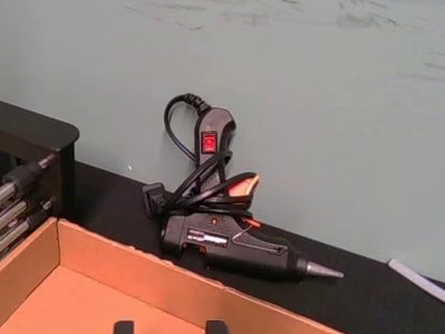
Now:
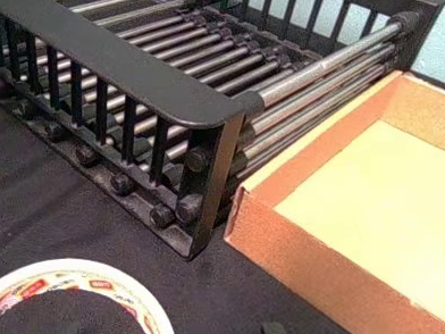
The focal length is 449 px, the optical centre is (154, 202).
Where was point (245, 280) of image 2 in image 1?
out of view
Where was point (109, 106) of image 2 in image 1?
out of view
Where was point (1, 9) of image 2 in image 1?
out of view
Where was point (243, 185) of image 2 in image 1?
out of view
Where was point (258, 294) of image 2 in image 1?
out of view
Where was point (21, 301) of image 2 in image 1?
out of view
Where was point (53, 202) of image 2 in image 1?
out of view
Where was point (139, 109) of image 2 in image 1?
out of view
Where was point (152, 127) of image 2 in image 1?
out of view
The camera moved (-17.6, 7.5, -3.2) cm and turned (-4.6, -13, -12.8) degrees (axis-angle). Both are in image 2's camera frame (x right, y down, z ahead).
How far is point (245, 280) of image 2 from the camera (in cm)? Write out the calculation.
Match in image 1: out of view, so can't triangulate
Depth ≈ 22.4 cm
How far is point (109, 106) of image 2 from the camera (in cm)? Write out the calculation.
Match in image 1: out of view, so can't triangulate
Depth ≈ 30.7 cm
